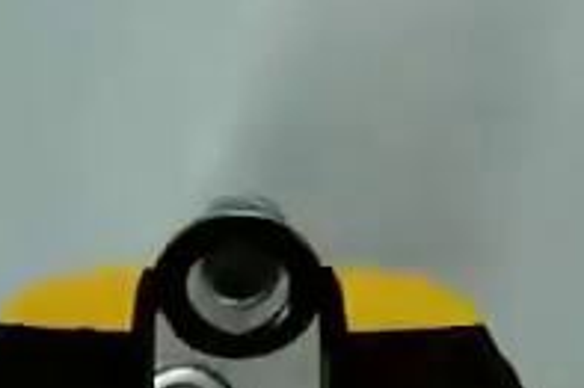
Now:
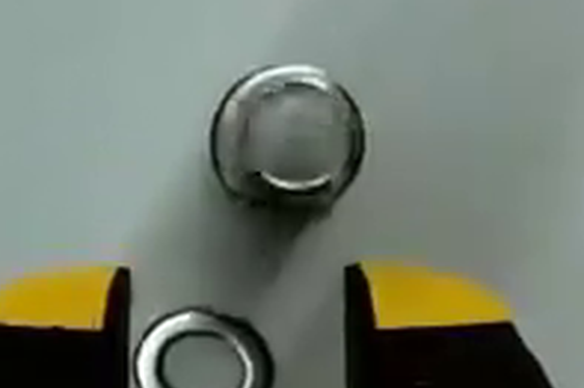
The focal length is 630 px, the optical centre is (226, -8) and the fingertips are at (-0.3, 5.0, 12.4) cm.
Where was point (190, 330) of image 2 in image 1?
[174, 383]
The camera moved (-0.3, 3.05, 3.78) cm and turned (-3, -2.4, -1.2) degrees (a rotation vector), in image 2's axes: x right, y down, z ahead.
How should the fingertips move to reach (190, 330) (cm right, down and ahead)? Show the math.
Match in image 1: (174, 383)
Lens distortion: too large to triangulate
Estimated depth ≈ 14.7 cm
Right of the camera ≈ -0.9 cm
Down from the camera ≈ 8.8 cm
From the fingertips = (right, down, depth) - fingertips = (-0.9, 8.8, 14.7) - (-0.3, 5.0, 12.4) = (-0.6, 3.8, 2.3) cm
Would closing now pinch that exact spot? no
